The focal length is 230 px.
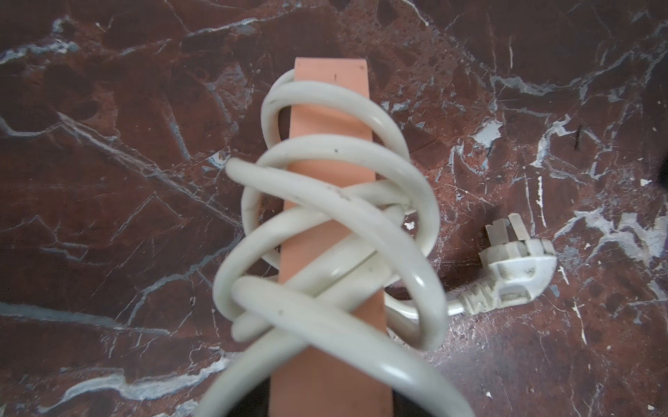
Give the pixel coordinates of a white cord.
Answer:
[347, 216]

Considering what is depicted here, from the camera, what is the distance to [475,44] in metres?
0.156

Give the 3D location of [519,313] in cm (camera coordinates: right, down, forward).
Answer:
(12.3, 6.5, 15.3)

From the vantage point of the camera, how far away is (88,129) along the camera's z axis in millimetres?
135

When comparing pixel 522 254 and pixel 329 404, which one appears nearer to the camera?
pixel 329 404

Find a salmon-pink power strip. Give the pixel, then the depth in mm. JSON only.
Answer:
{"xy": [331, 119], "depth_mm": 86}

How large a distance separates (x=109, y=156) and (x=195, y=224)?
0.061 meters

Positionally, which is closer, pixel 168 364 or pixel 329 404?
pixel 329 404

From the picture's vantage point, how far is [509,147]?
0.156 meters

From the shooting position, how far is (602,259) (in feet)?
0.522

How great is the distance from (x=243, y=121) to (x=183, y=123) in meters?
0.035

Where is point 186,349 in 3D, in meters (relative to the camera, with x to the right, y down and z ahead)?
(-0.085, 0.077, 0.136)

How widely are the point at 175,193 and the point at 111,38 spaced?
0.093 m

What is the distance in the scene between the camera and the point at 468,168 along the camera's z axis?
153 millimetres

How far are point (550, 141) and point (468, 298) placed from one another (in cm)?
11.7

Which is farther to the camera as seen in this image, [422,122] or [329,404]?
[422,122]

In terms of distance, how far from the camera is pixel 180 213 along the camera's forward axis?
0.451 feet

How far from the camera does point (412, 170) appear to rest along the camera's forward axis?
6.9cm

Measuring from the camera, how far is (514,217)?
0.487 ft
